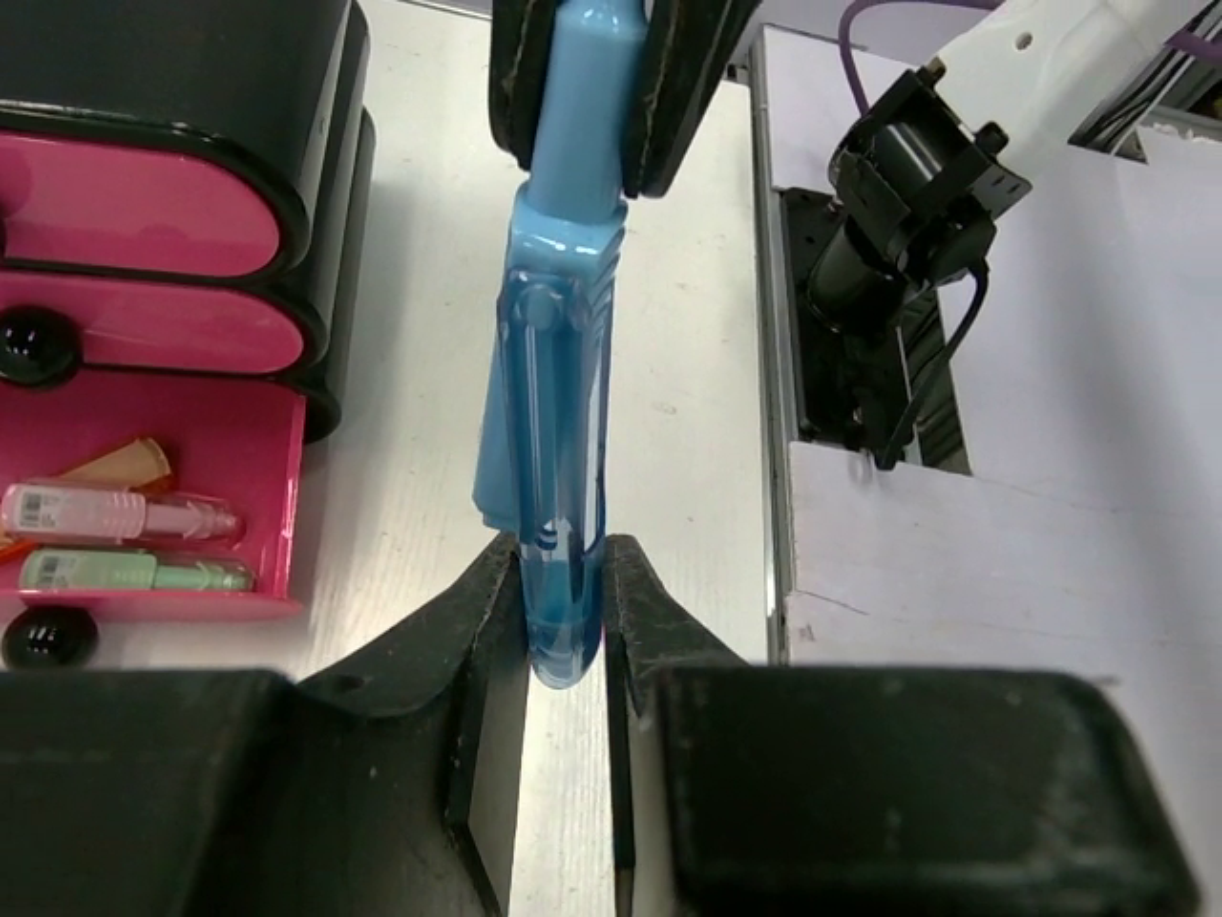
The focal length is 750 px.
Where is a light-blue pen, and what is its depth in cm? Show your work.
Position in the image: (545, 415)
Edge pixels: (496, 336), (609, 344)
Size in pixels = √((609 - 496)² + (344 - 336)²) = 113 px
Physical size ≈ 1.3 cm
Depth = focal length × physical size / size in pixels = 750 × 1.3 / 113 = 8.6 cm
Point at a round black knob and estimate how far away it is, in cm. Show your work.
Position in the image: (41, 342)
Edge pixels: (41, 308), (41, 386)
Size in pixels = 386 - 308 = 78 px
Physical size ≈ 2.7 cm
Depth = focal length × physical size / size in pixels = 750 × 2.7 / 78 = 26.0 cm
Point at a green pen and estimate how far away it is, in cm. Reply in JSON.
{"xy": [52, 568], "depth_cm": 29.6}
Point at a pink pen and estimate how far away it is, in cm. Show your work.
Position in the image: (48, 514)
Edge pixels: (120, 490), (120, 541)
Size in pixels = 541 - 490 = 51 px
Physical size ≈ 2.1 cm
Depth = focal length × physical size / size in pixels = 750 × 2.1 / 51 = 30.9 cm
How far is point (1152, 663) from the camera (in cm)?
41.5
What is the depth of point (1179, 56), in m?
0.59
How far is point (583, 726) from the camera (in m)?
0.33
